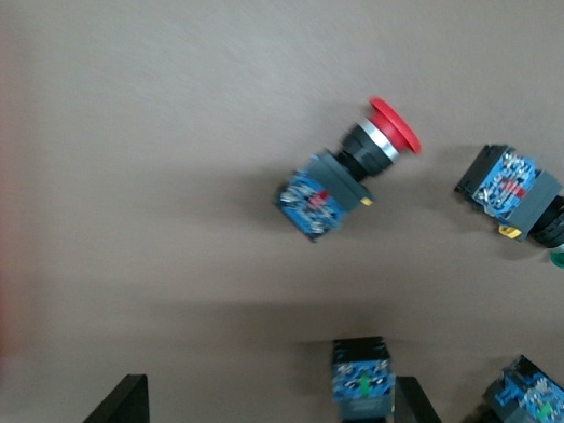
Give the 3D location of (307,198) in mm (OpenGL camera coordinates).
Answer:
(14, 7, -223)

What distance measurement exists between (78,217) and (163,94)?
0.296 ft

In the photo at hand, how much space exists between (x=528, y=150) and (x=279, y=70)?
15.4 centimetres

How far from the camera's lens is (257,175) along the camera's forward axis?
0.249 meters

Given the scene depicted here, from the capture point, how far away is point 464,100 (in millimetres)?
239

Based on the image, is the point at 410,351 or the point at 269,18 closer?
the point at 269,18

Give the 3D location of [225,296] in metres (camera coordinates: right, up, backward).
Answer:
(-0.035, -0.053, -0.263)

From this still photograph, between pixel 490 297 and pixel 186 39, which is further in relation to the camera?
pixel 490 297

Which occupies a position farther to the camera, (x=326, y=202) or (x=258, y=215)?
(x=258, y=215)

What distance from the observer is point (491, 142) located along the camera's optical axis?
24.3 cm

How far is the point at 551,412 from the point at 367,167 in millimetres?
190

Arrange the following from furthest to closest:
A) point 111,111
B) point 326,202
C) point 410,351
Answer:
point 410,351, point 111,111, point 326,202

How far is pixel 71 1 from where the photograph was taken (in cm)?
23.4

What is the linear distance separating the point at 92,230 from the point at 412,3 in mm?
227

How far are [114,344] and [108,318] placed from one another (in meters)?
0.018

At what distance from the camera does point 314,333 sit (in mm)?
267

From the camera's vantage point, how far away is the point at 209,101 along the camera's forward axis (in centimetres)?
24.2

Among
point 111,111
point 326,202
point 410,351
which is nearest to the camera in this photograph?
point 326,202

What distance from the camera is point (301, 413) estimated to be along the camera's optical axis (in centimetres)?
27.8

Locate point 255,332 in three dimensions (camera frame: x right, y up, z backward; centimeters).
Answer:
(-1.7, -7.8, -26.8)

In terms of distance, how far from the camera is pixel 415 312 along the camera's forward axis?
0.263m

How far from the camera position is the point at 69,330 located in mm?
269

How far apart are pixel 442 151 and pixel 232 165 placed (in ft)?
0.408
